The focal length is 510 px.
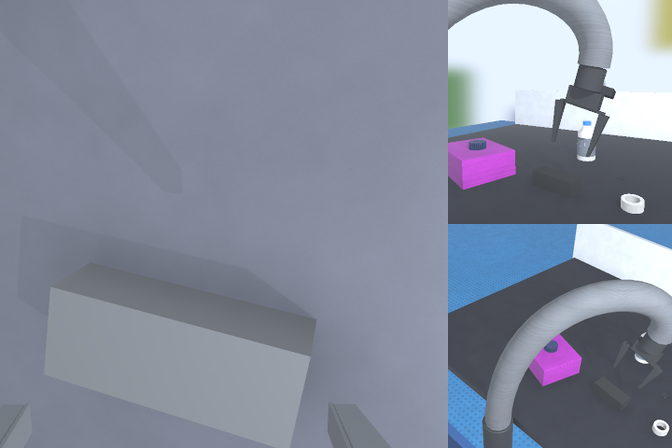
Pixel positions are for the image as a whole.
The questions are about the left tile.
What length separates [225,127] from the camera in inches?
9.35

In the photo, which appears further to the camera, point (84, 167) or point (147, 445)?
point (147, 445)

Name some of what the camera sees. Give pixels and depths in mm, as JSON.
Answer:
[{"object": "block", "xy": [180, 351], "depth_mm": 225}]

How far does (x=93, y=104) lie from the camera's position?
250 millimetres

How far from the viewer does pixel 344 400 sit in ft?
0.833

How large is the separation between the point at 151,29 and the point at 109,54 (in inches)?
0.94

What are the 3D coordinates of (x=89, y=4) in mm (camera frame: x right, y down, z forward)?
(-64, -104, 239)

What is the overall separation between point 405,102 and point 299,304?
0.103 meters

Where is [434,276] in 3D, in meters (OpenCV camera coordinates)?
(0.093, 0.023, 0.231)

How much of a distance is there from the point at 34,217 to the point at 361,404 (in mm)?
193

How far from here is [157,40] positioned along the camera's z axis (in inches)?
9.28

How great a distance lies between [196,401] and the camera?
0.229 meters

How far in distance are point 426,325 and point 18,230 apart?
212 mm

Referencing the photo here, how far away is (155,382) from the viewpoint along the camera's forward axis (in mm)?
232

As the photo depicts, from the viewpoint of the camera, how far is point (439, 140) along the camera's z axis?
21.8 cm

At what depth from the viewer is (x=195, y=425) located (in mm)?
277
